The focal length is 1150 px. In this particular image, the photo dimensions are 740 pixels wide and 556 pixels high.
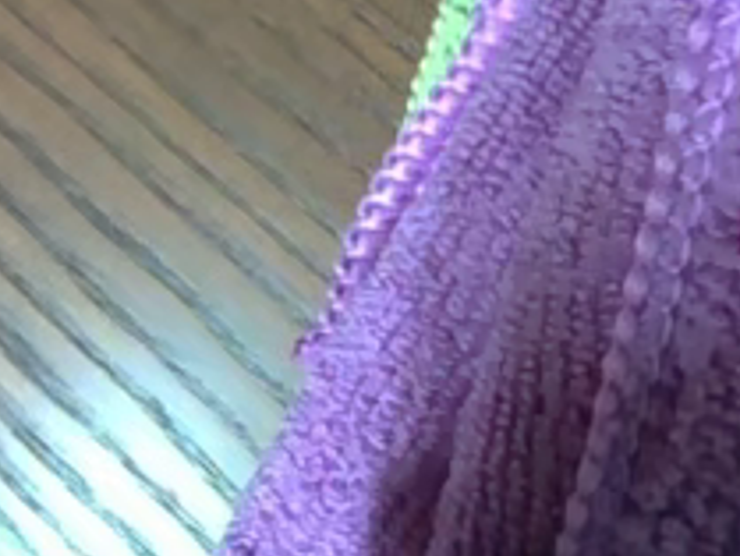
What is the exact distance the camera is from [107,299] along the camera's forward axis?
0.201 metres

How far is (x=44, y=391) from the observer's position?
205mm

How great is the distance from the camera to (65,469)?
0.205 m

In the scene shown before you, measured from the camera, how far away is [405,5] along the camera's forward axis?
190 millimetres

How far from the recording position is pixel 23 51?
20.0 cm

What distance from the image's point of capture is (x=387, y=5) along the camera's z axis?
19.0 centimetres

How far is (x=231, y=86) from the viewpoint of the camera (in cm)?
19.5

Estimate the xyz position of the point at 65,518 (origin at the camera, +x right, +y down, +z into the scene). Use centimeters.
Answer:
(-5.4, 4.3, 20.6)

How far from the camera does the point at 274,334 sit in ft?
0.647

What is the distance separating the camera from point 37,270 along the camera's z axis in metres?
0.203

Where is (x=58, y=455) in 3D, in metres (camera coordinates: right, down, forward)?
(-0.056, 0.031, 0.205)
